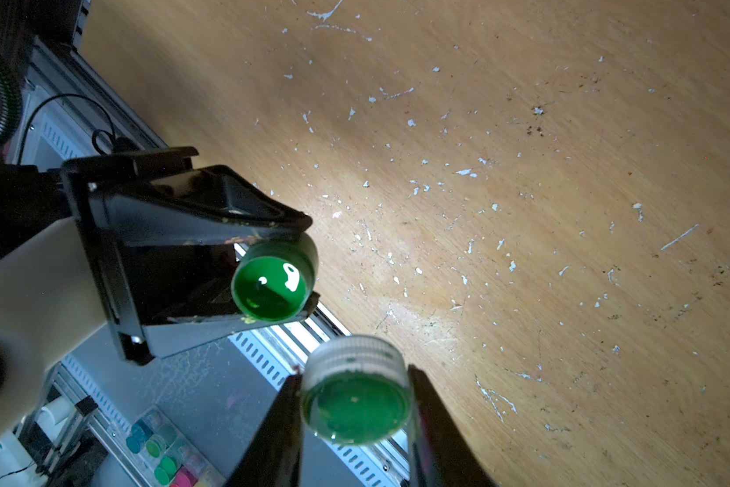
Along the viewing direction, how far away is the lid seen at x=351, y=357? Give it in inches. Roughly 3.1 in.
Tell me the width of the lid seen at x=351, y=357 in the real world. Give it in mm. Roughly 30 mm.
